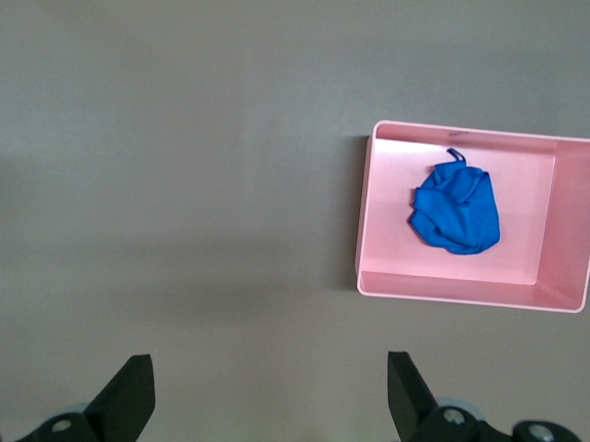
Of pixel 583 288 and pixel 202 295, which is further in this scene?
pixel 202 295

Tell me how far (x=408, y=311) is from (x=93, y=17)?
0.69 m

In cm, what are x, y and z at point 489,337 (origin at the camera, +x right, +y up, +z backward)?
(32.9, -19.7, -66.6)

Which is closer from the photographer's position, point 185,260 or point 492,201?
point 492,201

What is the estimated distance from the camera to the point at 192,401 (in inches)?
27.33

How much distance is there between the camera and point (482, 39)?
1.982 ft

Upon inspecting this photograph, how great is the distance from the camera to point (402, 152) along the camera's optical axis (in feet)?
2.06

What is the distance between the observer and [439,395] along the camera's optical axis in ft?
2.23

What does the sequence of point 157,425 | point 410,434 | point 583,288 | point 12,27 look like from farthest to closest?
point 157,425, point 12,27, point 583,288, point 410,434

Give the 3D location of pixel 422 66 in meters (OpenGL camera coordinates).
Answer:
(0.198, 0.242, -0.612)

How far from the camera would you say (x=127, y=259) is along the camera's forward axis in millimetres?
664

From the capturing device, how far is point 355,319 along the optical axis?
2.188 feet

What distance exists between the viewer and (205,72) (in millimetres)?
621

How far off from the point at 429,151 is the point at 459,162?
49mm

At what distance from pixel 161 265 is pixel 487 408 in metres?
0.61

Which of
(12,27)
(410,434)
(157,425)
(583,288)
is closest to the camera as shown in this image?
(410,434)

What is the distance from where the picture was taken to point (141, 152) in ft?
2.10

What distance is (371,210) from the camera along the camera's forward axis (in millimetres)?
643

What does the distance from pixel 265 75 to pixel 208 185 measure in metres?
0.20

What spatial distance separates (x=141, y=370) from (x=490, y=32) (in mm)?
679

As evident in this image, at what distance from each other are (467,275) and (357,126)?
304 millimetres

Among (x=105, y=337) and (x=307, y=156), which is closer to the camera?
(x=307, y=156)

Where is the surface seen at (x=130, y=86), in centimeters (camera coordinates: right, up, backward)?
(-26.1, 21.4, -62.6)
